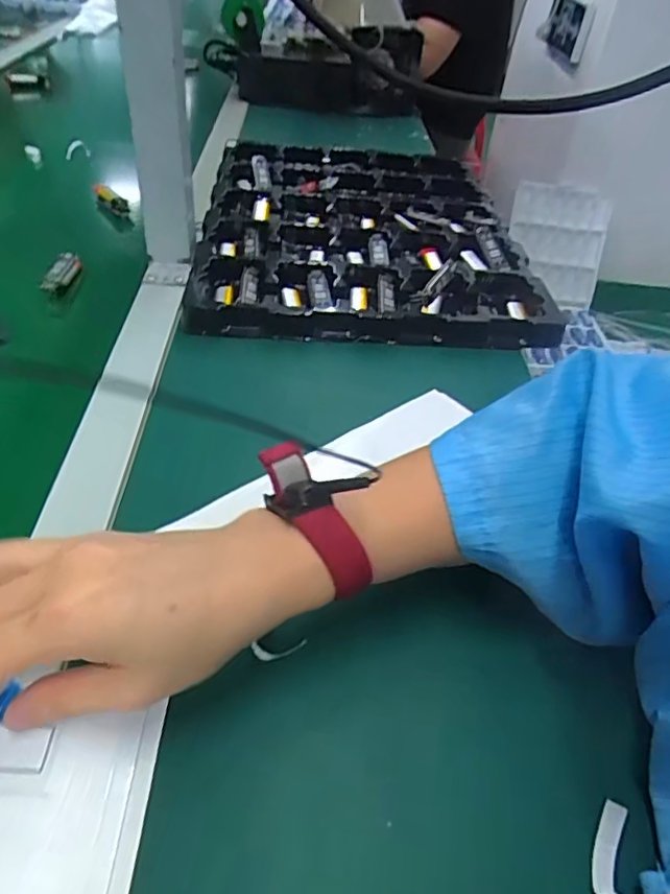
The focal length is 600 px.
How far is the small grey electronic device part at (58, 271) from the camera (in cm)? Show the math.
Endpoints: (76, 255), (47, 293)
Actual size: about 4.3 cm
Size in pixels = sqrt((76 - 47)^2 + (293 - 255)^2) = 48 px
Depth = focal length * actual size / size in pixels = 600 * 4.3 / 48 = 53.8 cm
